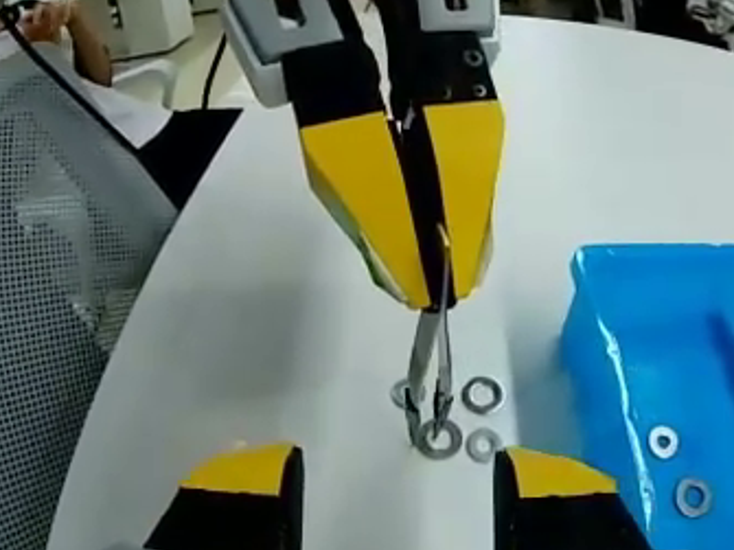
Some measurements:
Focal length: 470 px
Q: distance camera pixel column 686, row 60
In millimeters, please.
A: About 498 mm
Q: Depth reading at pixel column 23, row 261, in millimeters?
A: About 209 mm
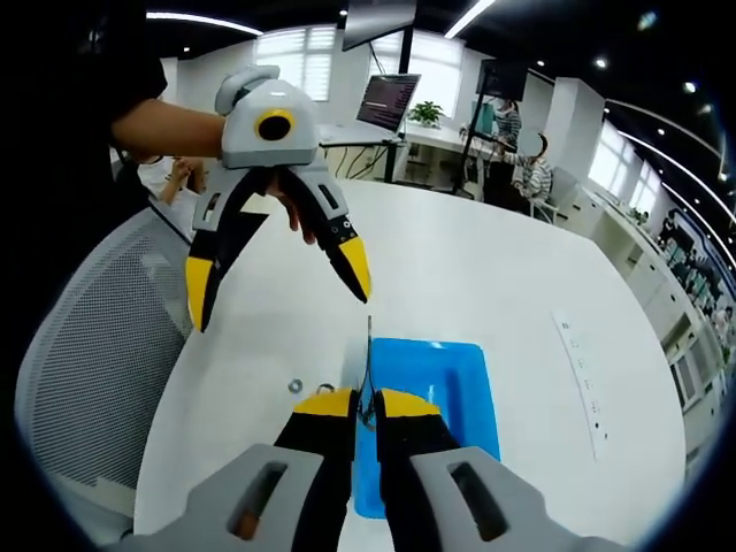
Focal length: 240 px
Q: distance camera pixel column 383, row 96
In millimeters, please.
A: About 694 mm
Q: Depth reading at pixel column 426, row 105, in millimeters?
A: About 2316 mm
